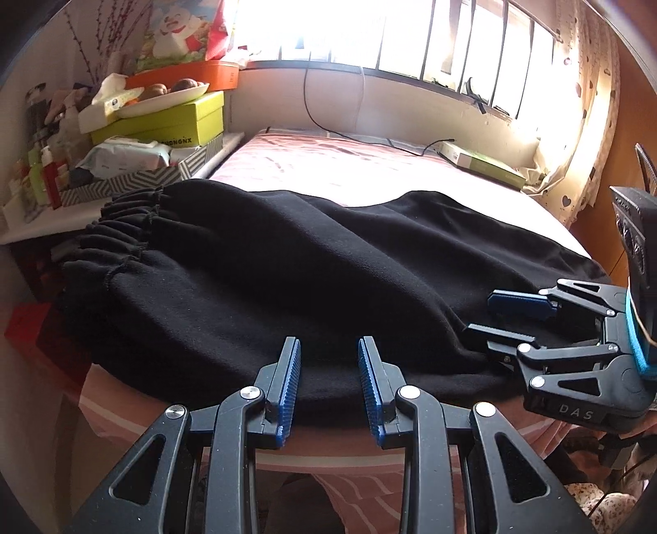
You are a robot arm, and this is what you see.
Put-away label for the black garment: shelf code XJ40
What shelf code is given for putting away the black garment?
XJ40
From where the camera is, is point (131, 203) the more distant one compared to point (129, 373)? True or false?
True.
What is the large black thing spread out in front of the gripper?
It is a piece of black fabric clothing with a gathered, elastic-looking end.
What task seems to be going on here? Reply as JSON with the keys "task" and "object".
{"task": "handling or folding clothing", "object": "black garment"}
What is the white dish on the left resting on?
a yellow-green box
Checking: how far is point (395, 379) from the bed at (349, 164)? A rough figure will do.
About 392 millimetres.
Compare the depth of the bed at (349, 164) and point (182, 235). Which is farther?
Looks like the bed at (349, 164).
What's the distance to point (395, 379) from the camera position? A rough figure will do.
The depth is 86 millimetres.
